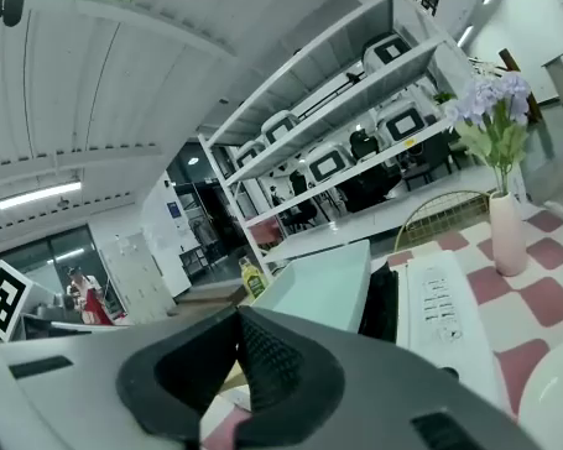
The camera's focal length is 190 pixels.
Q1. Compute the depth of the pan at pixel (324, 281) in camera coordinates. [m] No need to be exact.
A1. 0.32 metres

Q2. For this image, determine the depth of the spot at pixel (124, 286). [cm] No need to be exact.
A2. 262 centimetres

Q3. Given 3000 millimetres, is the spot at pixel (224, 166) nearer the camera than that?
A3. No

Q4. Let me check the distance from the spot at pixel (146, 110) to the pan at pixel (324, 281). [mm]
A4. 2731 millimetres

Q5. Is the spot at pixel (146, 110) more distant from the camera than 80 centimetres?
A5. Yes

